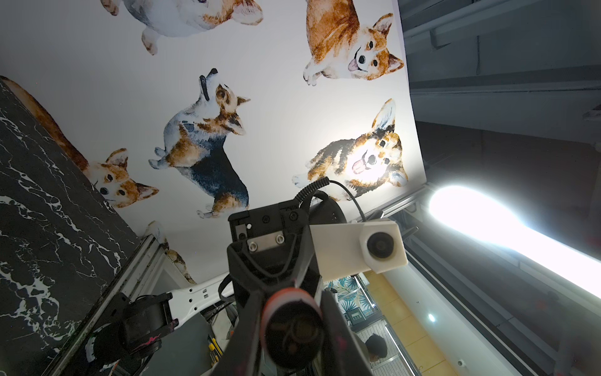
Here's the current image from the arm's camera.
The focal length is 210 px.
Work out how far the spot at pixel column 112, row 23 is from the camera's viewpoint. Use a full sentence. The depth of the spot at pixel column 112, row 23 is 19.1 inches.
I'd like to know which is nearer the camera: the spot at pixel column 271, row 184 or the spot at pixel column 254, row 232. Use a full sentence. Of the two, the spot at pixel column 271, row 184 and the spot at pixel column 254, row 232, the one nearest the camera is the spot at pixel column 254, row 232.
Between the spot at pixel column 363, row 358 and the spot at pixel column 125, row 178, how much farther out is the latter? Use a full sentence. The range offset of the spot at pixel column 125, row 178 beyond the spot at pixel column 363, row 358 is 21.1 inches.
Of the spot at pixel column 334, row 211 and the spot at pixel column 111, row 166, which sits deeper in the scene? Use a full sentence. When the spot at pixel column 334, row 211 and the spot at pixel column 111, row 166 are compared by camera distance, the farther is the spot at pixel column 111, row 166.
